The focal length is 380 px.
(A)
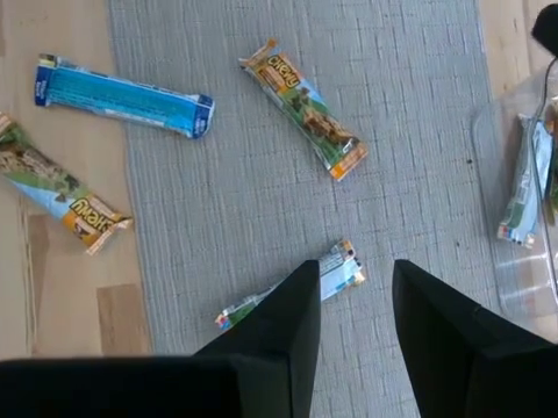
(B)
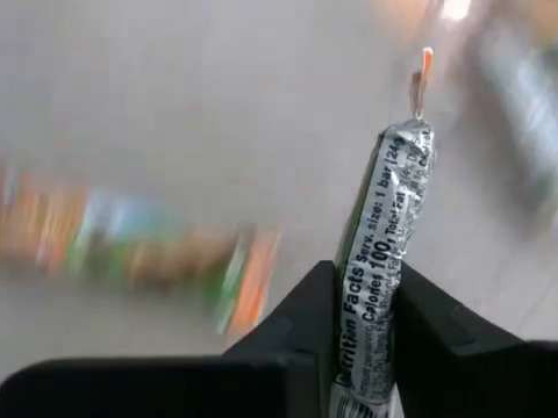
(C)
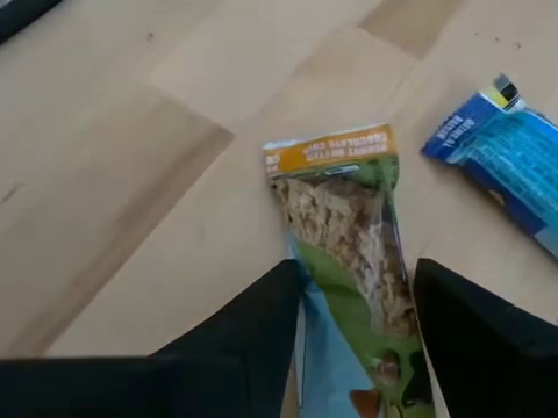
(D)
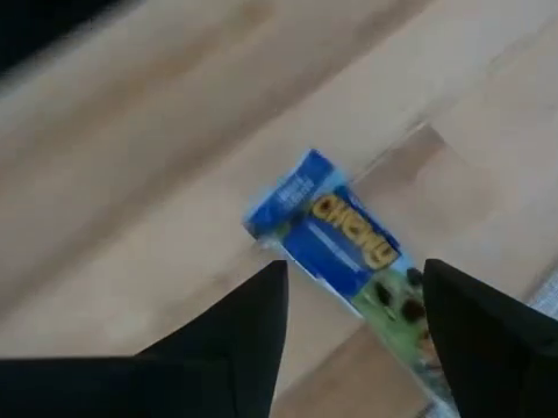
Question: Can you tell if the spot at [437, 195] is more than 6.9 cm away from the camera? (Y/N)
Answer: Y.

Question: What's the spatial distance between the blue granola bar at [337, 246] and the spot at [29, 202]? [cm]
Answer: 13.8 cm.

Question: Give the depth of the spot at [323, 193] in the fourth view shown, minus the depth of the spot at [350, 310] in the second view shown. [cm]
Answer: 5.0 cm.

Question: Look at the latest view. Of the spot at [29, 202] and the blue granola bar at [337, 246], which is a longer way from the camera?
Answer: The spot at [29, 202].

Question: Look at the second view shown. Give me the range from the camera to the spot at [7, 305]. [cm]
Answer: 18.3 cm.

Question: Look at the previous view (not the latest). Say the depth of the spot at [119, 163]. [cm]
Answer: 12.9 cm.

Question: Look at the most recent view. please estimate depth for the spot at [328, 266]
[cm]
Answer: 12.4 cm.

